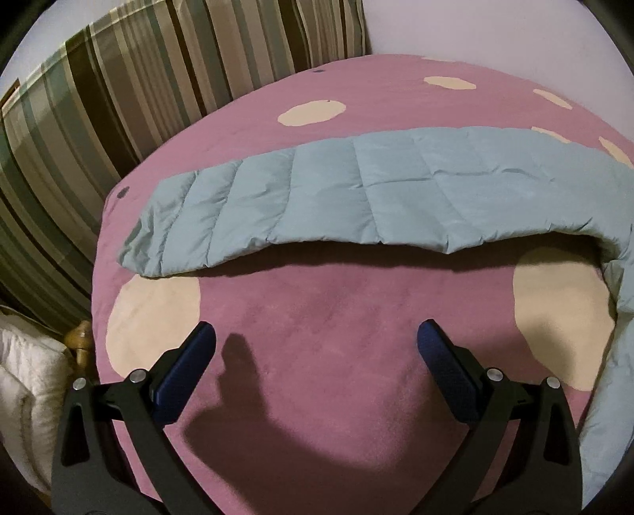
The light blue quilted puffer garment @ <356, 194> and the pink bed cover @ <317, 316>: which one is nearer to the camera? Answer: the pink bed cover
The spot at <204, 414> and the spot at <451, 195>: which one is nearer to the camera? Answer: the spot at <204, 414>
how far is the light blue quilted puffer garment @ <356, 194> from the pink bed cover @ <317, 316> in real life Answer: 8.3 cm
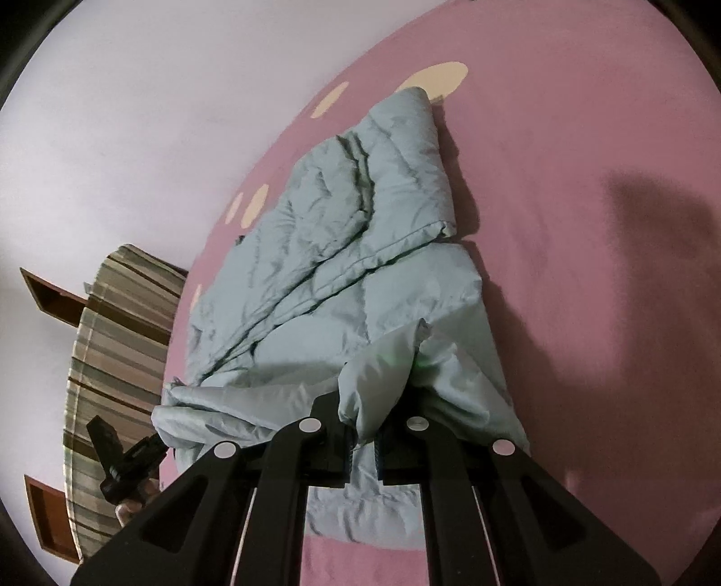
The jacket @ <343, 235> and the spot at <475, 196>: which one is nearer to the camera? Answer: the spot at <475, 196>
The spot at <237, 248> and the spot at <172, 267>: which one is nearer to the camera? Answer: the spot at <237, 248>
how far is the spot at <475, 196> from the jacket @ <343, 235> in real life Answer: 9.1 cm
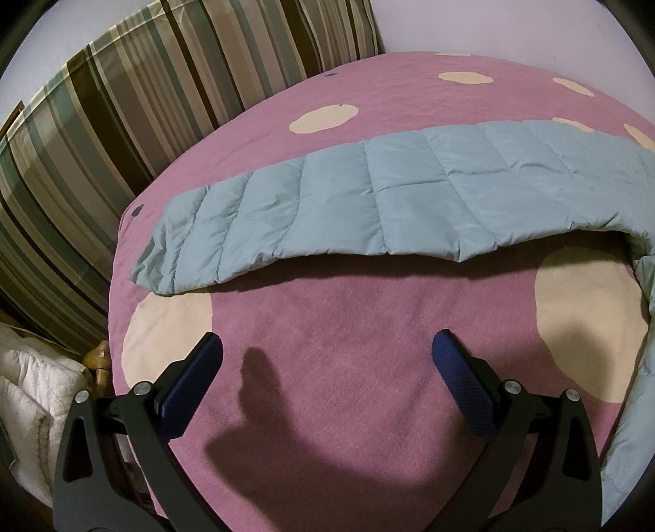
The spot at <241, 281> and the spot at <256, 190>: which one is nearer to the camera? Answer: the spot at <241, 281>
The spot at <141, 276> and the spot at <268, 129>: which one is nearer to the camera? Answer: the spot at <141, 276>
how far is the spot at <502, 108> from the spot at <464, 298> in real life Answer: 29.9 cm
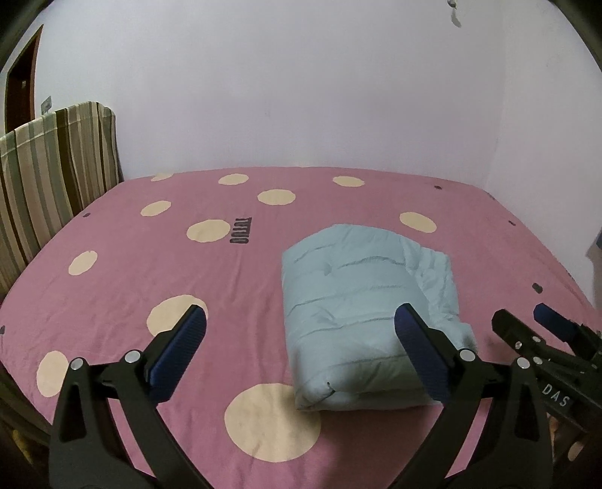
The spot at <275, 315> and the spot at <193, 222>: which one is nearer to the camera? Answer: the spot at <275, 315>
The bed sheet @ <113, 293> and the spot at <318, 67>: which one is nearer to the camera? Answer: the bed sheet @ <113, 293>
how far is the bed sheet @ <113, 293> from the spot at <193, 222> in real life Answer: 28.5 cm
